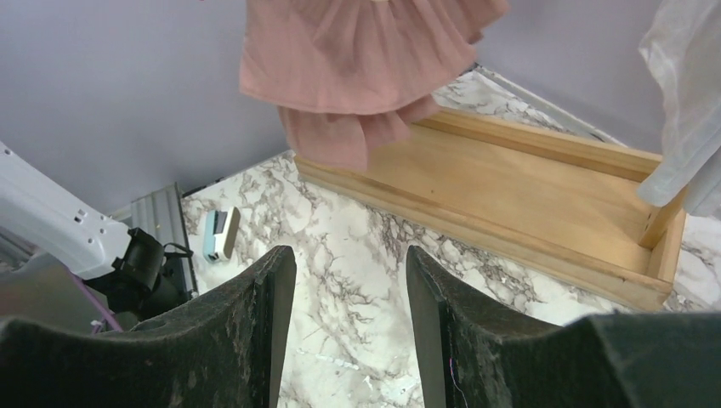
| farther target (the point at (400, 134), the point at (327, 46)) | The point at (400, 134). |
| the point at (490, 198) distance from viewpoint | 59.1cm. |
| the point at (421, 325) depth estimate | 11.0cm. |
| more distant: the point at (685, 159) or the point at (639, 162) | The point at (639, 162). |
